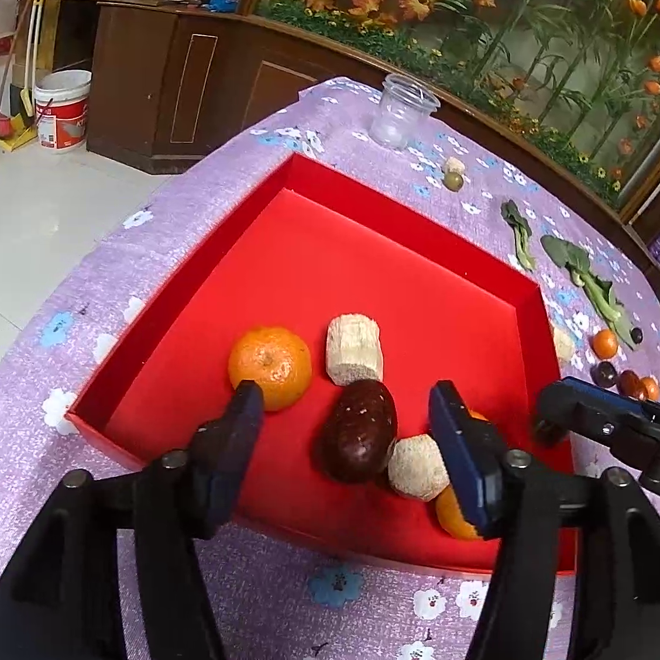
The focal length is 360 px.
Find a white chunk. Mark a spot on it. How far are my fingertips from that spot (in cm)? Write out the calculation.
Where the fingertips would meet: at (346, 387), depth ≈ 13.1 cm
White chunk: at (353, 341), depth ≈ 16.9 cm
Forward = object depth − fingertip depth = 16.9 − 13.1 = 3.8 cm
Right of the fingertips ≈ 0.3 cm
Down from the fingertips ≈ -1.2 cm
Straight-line distance = √(forward² + right² + down²) = √(3.8² + 0.3² + (-1.2)²) = 4.0 cm
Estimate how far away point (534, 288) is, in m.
0.280
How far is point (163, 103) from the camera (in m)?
1.120
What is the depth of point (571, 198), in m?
1.249
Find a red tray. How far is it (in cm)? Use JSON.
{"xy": [313, 246], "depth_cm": 24.3}
